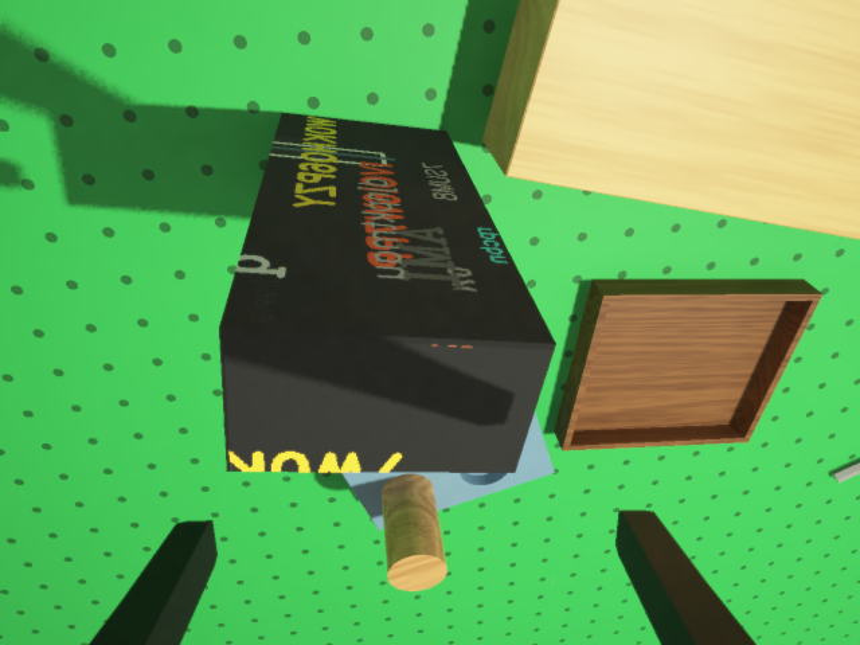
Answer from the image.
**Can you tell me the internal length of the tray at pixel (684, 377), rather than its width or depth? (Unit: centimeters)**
approximately 9 cm

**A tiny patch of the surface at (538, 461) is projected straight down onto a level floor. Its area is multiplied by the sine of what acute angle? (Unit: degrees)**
approximately 90°

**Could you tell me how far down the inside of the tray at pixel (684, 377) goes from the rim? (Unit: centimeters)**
approximately 1 cm

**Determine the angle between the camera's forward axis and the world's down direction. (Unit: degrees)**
approximately 35°

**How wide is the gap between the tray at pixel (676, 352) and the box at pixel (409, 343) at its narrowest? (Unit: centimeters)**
approximately 8 cm

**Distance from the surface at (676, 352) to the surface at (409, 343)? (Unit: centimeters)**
approximately 22 cm

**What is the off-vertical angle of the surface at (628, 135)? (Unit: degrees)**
approximately 90°

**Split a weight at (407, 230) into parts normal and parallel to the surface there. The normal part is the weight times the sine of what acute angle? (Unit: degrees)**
approximately 0°

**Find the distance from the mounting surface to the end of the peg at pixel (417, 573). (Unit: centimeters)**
approximately 4 cm

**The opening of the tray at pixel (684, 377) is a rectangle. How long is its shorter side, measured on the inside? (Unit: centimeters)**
approximately 8 cm

